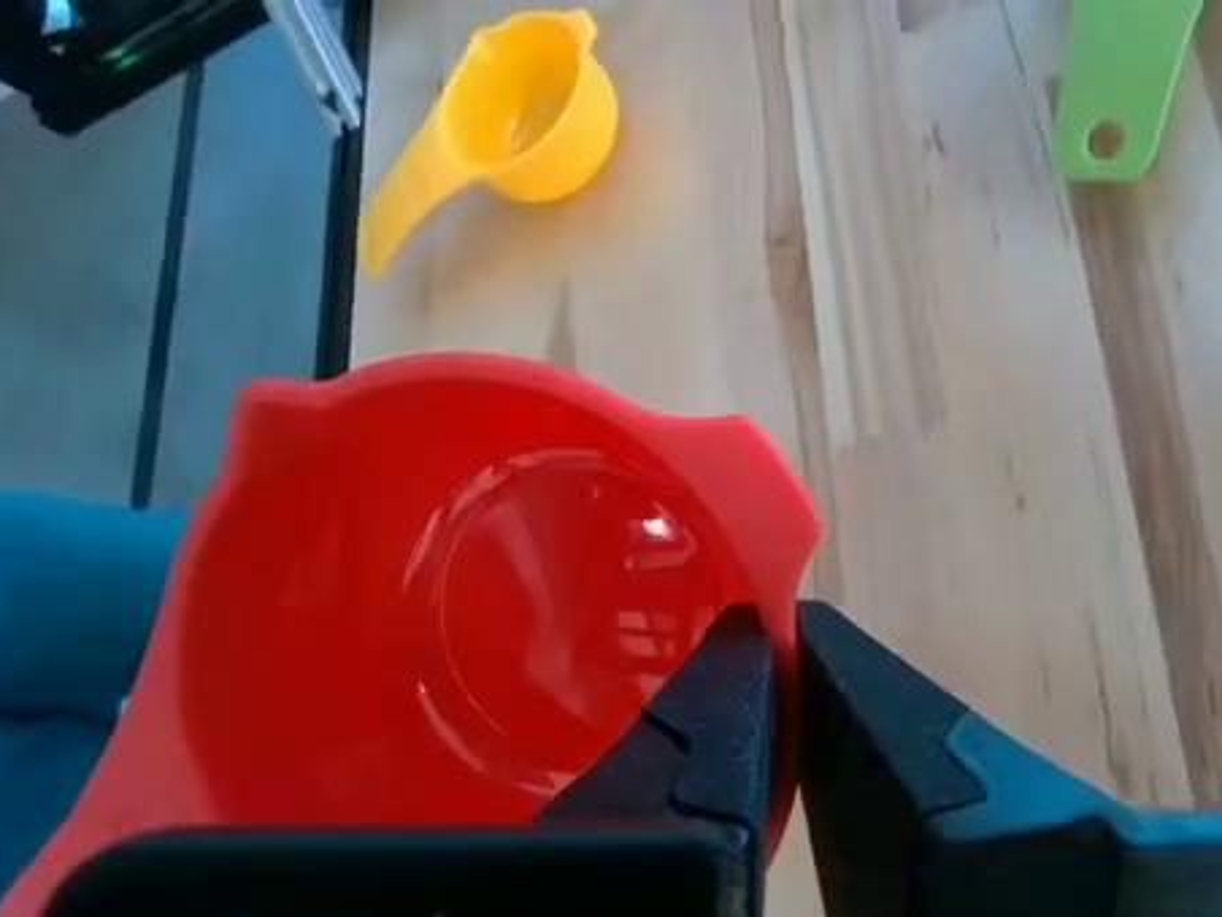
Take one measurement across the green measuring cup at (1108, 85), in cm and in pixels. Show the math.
Real size ≈ 3.2 cm
Endpoints: (1062, 78), (1174, 96)
Apparent size = √((1174 − 1062)² + (96 − 78)²) = 113 px
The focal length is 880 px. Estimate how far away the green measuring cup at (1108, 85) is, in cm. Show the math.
Distance from the camera = focal length × real size ÷ apparent size = 880 × 3.2 ÷ 113 = 24.9 cm
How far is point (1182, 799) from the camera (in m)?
0.23
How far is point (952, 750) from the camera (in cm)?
6.8
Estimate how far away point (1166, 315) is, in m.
0.26
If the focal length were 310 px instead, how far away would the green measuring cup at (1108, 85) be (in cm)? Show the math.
Distance from the camera = focal length × real size ÷ apparent size = 310 × 3.2 ÷ 113 = 8.8 cm
